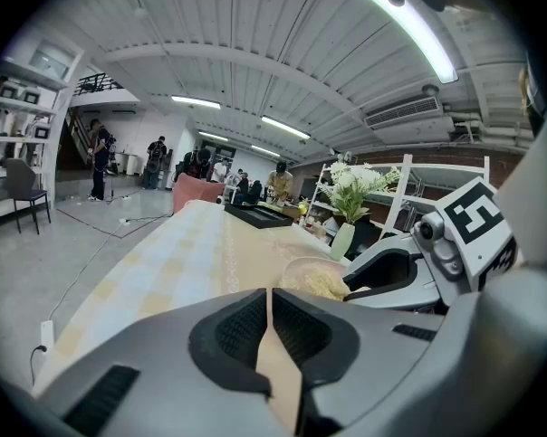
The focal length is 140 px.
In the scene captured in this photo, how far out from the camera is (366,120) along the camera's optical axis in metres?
1.860

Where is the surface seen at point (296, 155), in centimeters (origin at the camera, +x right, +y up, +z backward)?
(89.3, 242.9, -495.3)

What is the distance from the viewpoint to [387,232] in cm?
141.1

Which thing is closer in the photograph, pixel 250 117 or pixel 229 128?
pixel 250 117

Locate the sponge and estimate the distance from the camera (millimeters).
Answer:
[321,282], 124 millimeters

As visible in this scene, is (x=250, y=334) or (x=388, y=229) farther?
(x=388, y=229)

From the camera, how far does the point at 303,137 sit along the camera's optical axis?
3.392 m

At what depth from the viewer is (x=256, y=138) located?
4.691 m

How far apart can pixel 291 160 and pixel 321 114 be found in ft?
8.610

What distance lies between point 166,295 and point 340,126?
3.601 metres

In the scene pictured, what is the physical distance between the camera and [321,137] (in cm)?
336.0

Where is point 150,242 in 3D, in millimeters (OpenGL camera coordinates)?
(-223, -44, -195)

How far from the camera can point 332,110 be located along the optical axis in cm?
220.0

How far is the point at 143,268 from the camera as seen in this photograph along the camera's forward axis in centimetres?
13.8

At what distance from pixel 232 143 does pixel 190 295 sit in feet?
18.739

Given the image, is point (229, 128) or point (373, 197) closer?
point (373, 197)

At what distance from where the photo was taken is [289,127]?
9.288ft

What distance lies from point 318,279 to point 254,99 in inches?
145.11
